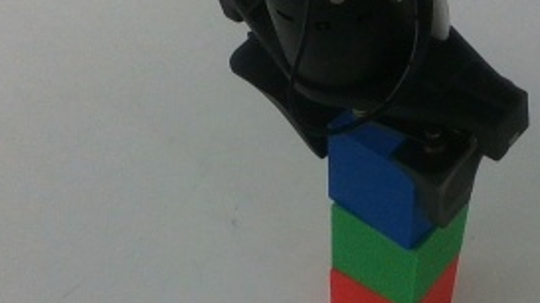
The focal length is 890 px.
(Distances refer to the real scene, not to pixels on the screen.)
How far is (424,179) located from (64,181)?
30.1 centimetres

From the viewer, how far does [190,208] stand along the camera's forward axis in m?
0.559

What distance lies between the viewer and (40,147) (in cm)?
59.8

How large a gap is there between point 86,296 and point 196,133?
0.460ft

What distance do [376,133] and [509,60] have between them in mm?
327

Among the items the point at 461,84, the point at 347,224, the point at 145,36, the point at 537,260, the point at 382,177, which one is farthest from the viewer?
the point at 145,36

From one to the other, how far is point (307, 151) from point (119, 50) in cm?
16.6

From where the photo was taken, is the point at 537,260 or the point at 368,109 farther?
the point at 537,260

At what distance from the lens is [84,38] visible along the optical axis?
67.2cm

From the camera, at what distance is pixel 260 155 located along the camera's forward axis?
59.0 centimetres

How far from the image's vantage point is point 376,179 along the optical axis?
1.246 feet

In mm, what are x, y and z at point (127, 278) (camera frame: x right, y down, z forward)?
(-83, 74, 523)

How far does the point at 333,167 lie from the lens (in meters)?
0.392

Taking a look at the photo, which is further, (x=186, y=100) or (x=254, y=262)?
(x=186, y=100)

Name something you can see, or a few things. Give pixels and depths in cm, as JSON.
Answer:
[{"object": "tower", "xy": [394, 246], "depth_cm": 40.9}]

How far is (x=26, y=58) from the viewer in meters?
0.659

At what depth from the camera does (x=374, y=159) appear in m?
0.366

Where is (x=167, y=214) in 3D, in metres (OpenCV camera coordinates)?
(-0.063, 0.039, 0.556)
